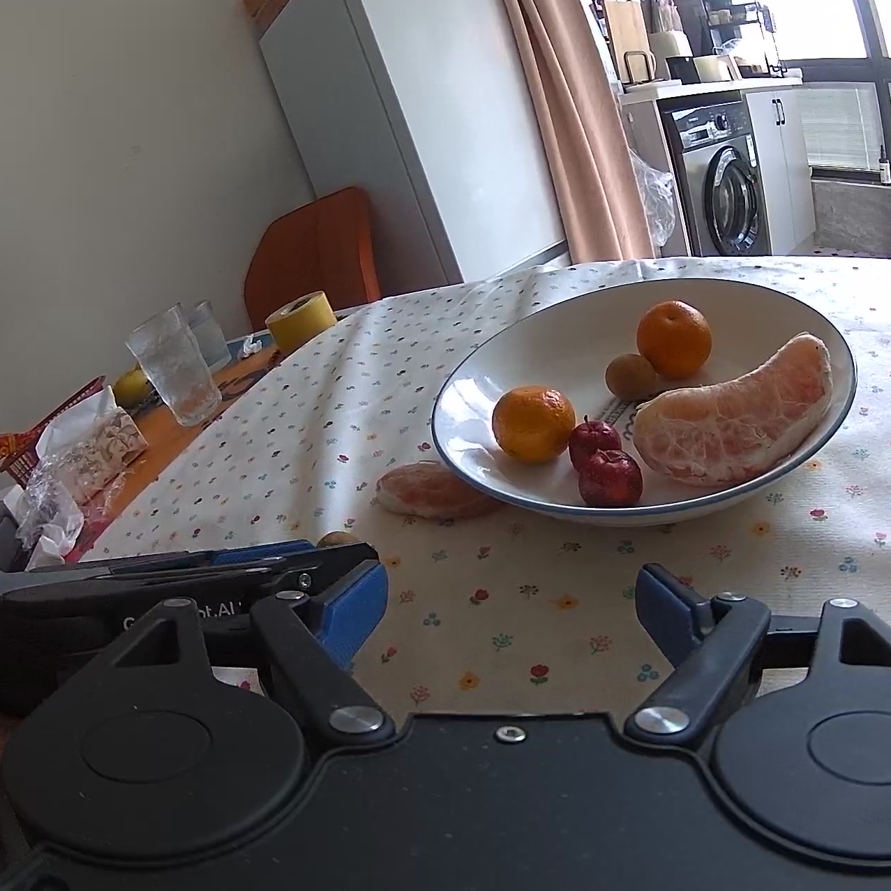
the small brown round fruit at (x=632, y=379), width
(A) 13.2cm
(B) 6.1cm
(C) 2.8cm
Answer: C
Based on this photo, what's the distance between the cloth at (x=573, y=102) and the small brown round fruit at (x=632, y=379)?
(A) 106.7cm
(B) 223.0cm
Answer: A
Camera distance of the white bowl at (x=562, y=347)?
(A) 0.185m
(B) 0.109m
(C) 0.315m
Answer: C
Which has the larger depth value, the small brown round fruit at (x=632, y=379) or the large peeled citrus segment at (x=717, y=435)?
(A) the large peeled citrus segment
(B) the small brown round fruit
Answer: B
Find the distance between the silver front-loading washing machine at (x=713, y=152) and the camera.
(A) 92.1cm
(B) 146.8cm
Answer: B
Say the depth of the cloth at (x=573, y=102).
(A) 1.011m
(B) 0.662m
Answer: A
